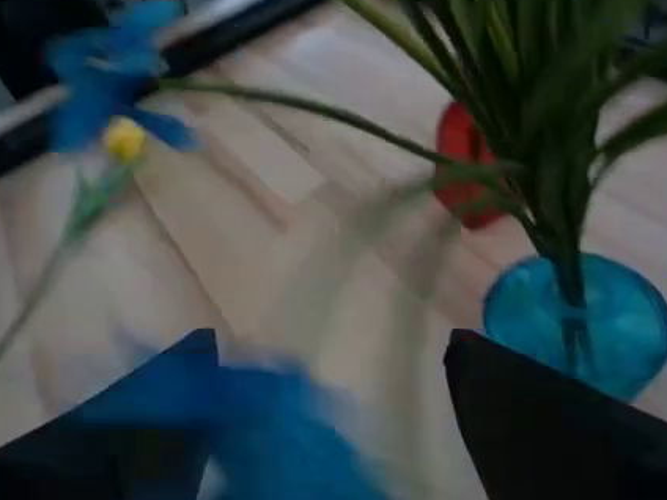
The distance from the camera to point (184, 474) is 8 cm.
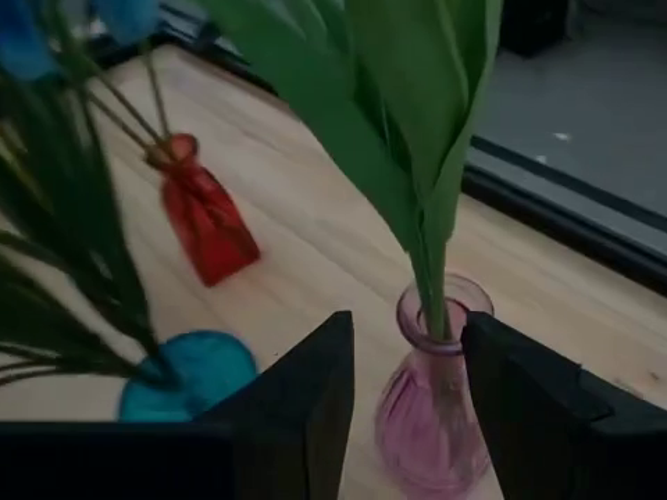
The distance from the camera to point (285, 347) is 32 cm.
